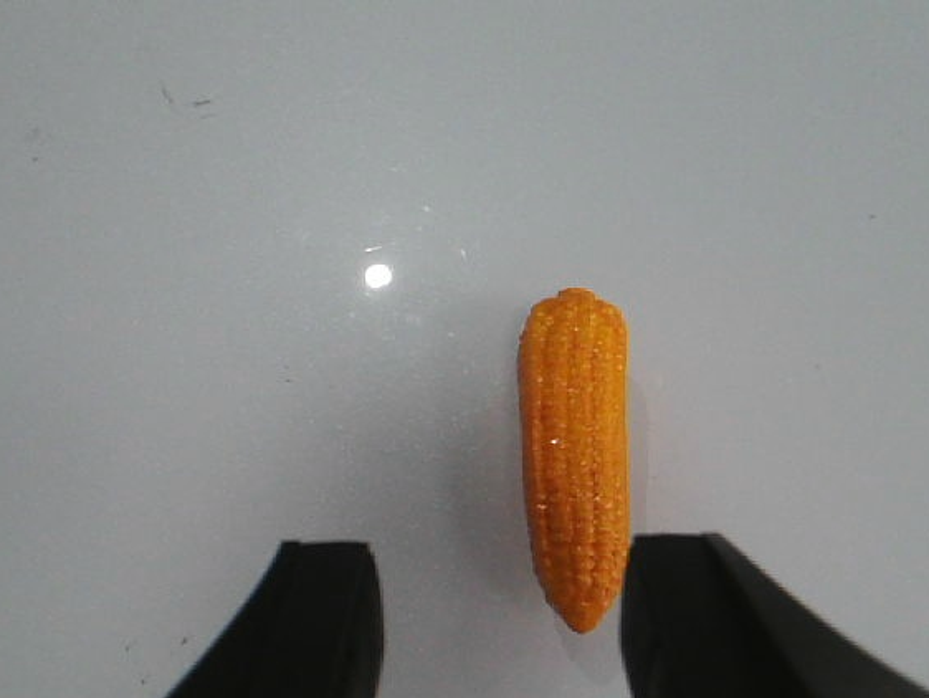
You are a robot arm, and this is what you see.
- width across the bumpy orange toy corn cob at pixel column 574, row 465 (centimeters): 4.1
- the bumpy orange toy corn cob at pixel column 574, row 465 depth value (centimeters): 31.0
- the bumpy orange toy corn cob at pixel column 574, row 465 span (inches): 5.4
